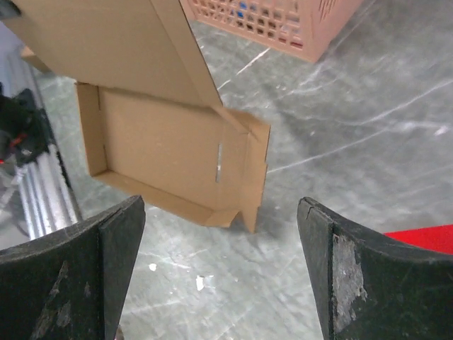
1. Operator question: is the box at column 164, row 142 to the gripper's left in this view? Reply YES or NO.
YES
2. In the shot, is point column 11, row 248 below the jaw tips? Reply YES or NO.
YES
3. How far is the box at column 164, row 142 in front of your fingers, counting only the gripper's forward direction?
15.9 centimeters
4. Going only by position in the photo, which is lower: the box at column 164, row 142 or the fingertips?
the fingertips
